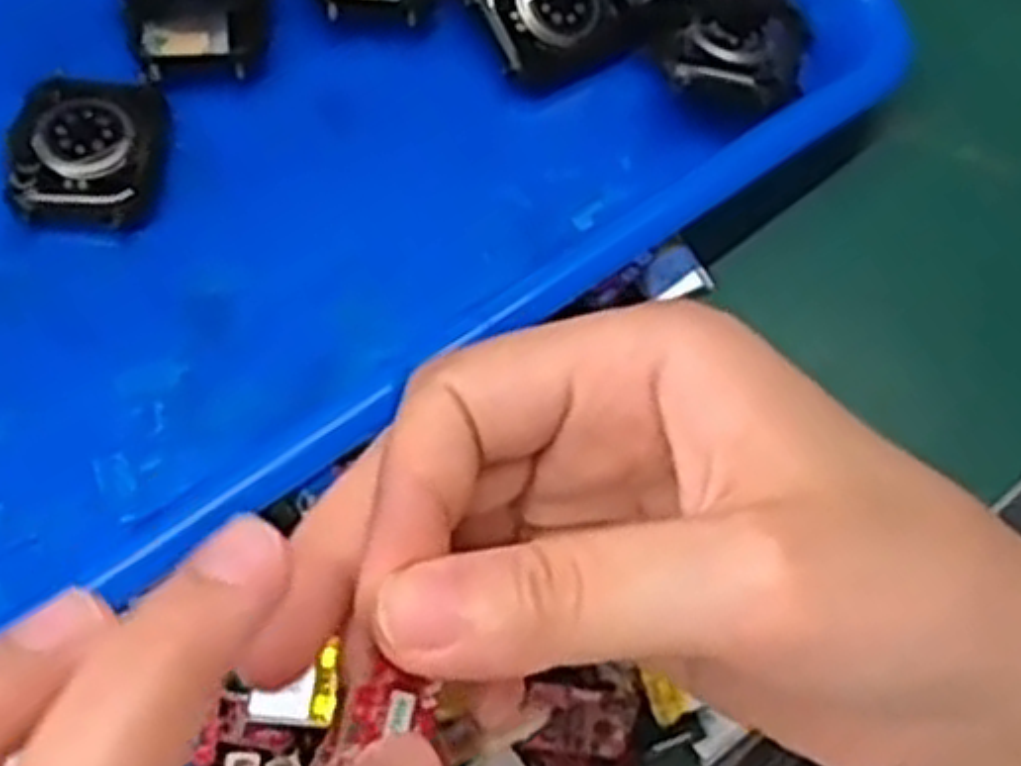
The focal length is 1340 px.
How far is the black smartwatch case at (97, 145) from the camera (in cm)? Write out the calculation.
Opposite edges: (5, 151), (168, 151)
True span ≈ 4.1 cm
Apparent span = 168 - 5 = 163 px
Depth = focal length * true span / apparent span = 1340 * 4.1 / 163 = 33.7 cm
